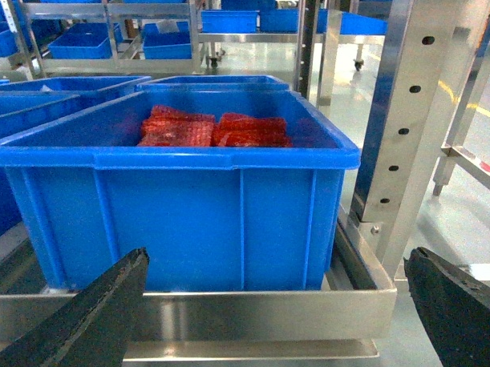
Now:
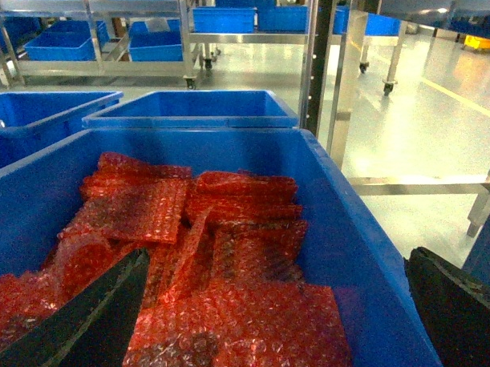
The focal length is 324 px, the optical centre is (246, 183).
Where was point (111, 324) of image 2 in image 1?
on the gripper
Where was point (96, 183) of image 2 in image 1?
[151, 123]
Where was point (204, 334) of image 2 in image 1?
hidden
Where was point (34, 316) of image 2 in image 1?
hidden
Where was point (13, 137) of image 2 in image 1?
[89, 97]
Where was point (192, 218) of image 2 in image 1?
[218, 140]
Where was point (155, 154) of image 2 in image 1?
[189, 108]
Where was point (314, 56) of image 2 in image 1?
[303, 44]
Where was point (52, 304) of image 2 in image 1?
hidden
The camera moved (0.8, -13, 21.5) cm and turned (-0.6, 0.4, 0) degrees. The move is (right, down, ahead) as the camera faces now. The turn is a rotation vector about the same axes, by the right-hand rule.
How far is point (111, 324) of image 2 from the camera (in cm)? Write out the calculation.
Same point in image 1: it moves with the camera, so can't triangulate
Depth by eye: about 7.6 cm
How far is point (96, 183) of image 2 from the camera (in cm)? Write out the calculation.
Same point in image 1: (151, 123)
Lens distortion: small
Corrected for the turn = (151, 123) rotated by (0.6, -0.4, 0) degrees = (148, 119)
Parallax in y = 119 - 183 = -64 px
Pixels from centre = 119 - 183 = -64 px
Depth = (focal length * move down - pixels from centre * move ahead) / parallax = (324 * (-13) - (-64) * 21.5) / (-64) = (-4212 - (-1376)) / (-64) = -2836 / (-64) = 44.3 cm
